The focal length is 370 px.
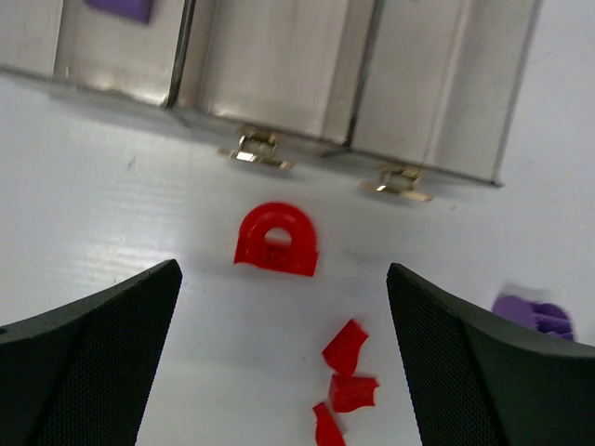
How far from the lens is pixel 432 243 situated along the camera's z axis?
0.799ft

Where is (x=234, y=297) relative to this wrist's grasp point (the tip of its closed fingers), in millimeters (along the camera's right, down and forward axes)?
(-33, 28, 80)

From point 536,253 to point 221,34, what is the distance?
25.4 centimetres

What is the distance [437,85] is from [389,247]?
0.352 feet

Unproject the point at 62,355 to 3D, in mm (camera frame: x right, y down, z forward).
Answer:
(-50, 28, 77)

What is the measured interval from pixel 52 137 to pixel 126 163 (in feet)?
0.137

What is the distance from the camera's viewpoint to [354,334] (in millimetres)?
230

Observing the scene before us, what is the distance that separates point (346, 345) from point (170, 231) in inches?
5.10

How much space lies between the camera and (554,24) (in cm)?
23.5

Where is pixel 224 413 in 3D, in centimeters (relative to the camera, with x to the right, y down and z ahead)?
(-4.7, 12.5, 23.9)

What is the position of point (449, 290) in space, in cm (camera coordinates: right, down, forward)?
(10.6, 4.5, 25.0)

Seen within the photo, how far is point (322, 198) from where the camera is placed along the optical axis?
9.01 inches

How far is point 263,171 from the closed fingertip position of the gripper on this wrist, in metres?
0.089

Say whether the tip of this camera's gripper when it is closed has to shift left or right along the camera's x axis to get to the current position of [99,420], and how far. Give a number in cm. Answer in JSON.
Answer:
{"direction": "left", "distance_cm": 4.4}

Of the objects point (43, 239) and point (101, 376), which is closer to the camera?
point (101, 376)

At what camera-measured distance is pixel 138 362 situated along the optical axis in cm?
11.4

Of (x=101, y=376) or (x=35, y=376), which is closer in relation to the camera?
(x=35, y=376)

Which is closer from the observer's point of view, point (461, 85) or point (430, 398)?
point (430, 398)

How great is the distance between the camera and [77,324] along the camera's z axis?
8.3cm

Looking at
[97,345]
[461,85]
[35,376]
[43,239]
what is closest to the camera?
[35,376]

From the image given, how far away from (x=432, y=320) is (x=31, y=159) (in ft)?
0.729

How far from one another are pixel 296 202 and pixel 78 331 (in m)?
0.158

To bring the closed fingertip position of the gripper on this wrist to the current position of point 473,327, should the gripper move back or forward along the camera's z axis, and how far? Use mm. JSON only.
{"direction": "back", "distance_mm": 66}

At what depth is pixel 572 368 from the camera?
49mm

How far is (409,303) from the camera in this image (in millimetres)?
121

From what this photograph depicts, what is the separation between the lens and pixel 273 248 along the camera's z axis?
212 mm

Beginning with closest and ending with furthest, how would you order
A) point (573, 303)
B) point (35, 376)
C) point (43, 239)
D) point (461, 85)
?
point (35, 376) → point (43, 239) → point (461, 85) → point (573, 303)
